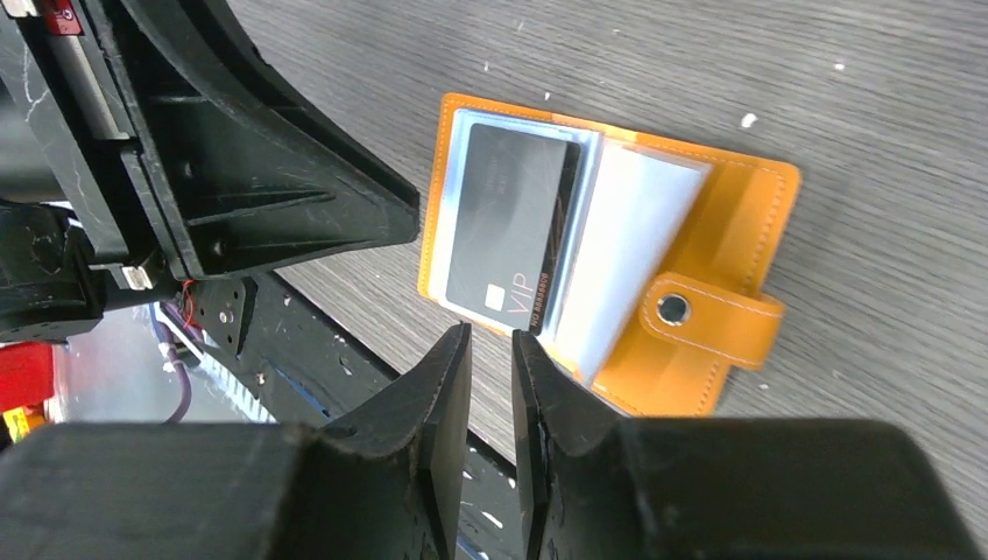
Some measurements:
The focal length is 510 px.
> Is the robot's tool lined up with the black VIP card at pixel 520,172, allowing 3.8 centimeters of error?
yes
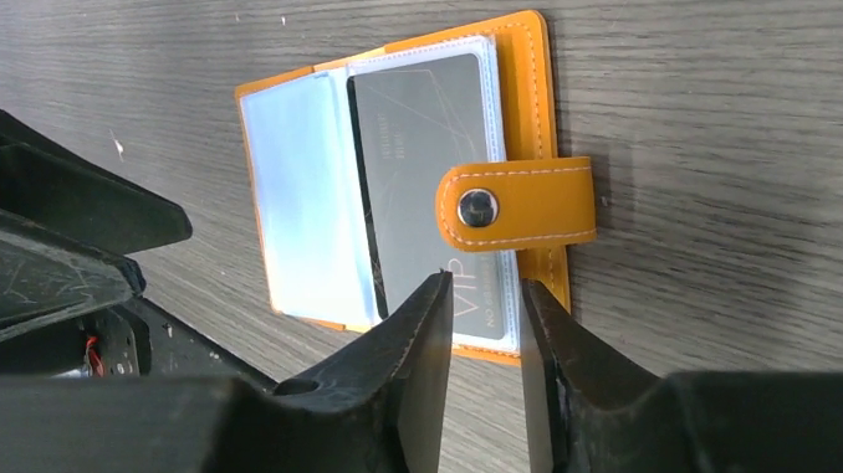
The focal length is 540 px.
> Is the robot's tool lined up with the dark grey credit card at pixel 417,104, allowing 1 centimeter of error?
no
